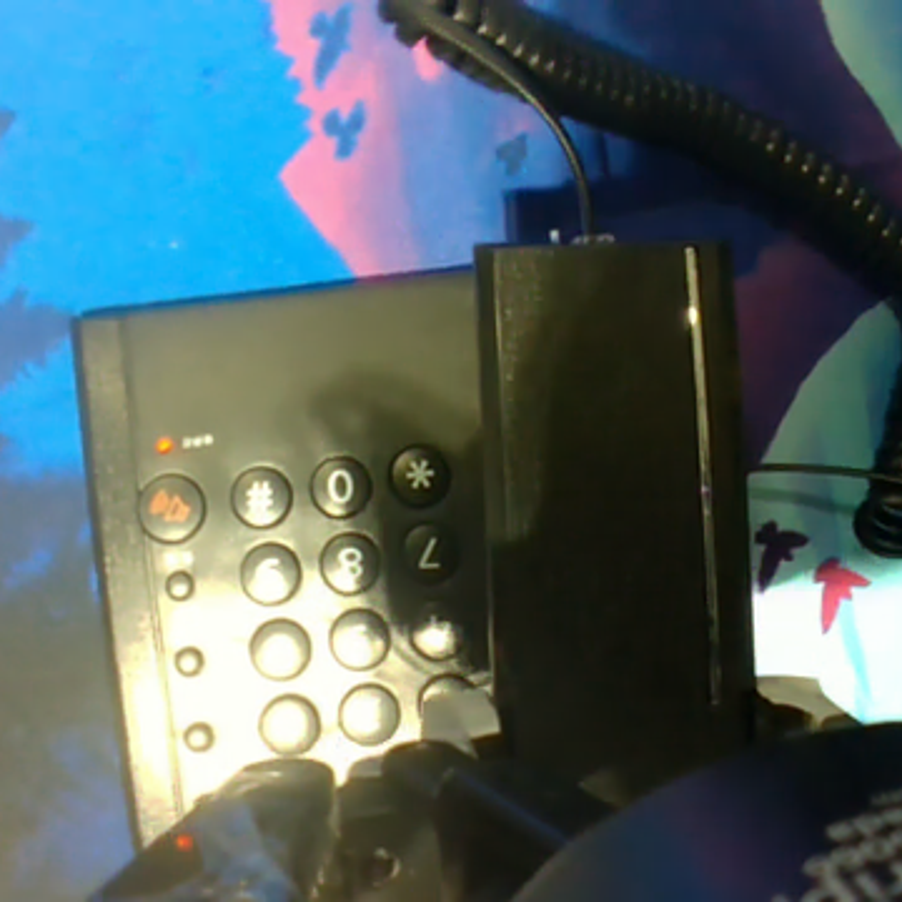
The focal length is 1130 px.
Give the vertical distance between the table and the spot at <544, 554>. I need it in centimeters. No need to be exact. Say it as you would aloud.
Eleven centimetres
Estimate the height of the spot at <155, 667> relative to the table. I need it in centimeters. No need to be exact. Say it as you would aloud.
Four centimetres
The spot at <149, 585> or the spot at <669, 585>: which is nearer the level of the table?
The spot at <149, 585>
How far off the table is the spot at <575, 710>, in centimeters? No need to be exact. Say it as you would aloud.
Twelve centimetres
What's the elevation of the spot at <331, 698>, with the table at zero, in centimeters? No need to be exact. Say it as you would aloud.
Four centimetres
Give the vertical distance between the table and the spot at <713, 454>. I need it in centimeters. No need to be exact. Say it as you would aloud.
Eleven centimetres
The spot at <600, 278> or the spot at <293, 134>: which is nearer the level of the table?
The spot at <293, 134>
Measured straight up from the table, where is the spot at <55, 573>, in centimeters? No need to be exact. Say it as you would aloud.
Zero centimetres
